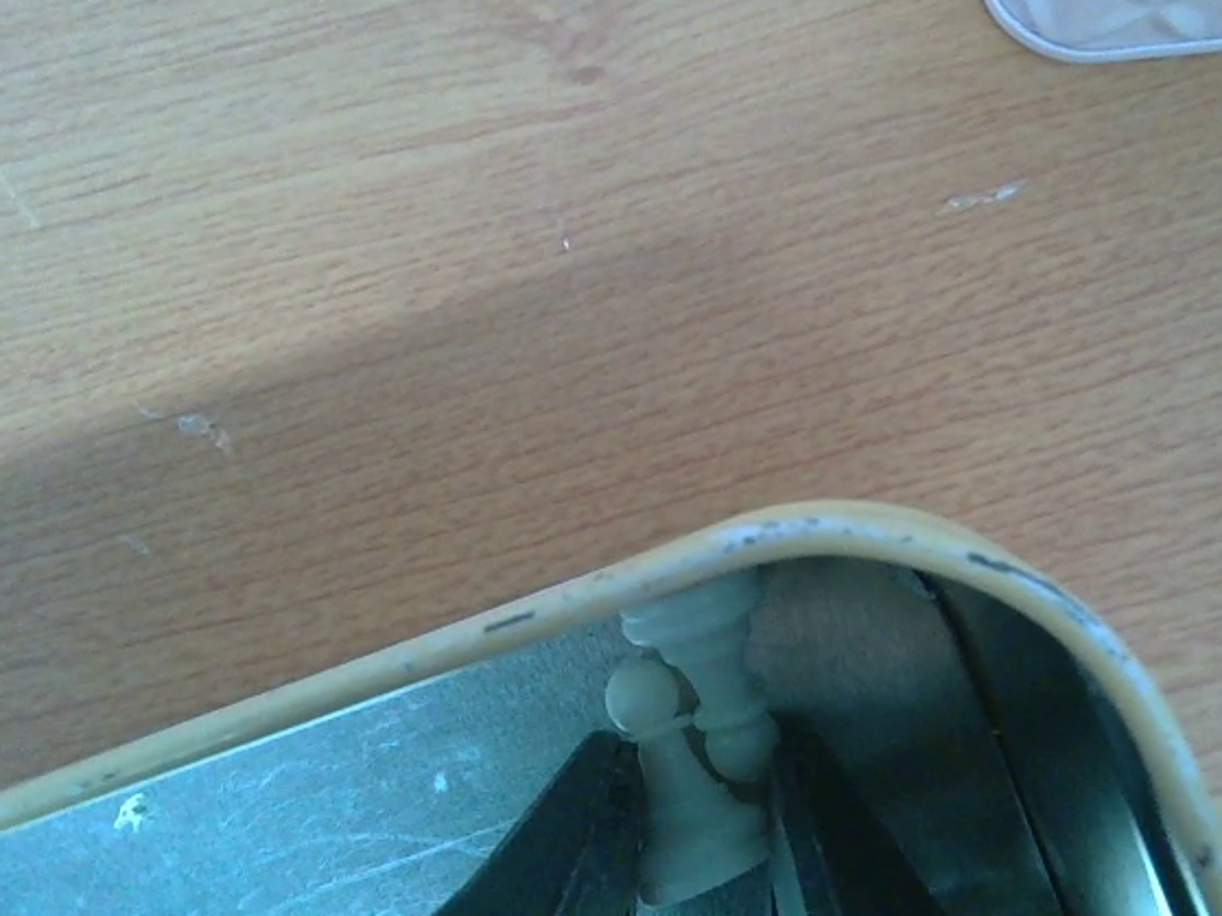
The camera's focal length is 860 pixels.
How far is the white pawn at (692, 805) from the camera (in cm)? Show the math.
True span: about 2.3 cm
Endpoints: (668, 670), (708, 889)
Span in the image = sqrt((708 - 668)^2 + (889 - 670)^2) = 223 px
Depth = focal length * true span / span in the image = 860 * 2.3 / 223 = 8.9 cm
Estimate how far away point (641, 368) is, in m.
0.11
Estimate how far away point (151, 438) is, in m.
0.11
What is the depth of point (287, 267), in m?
0.11
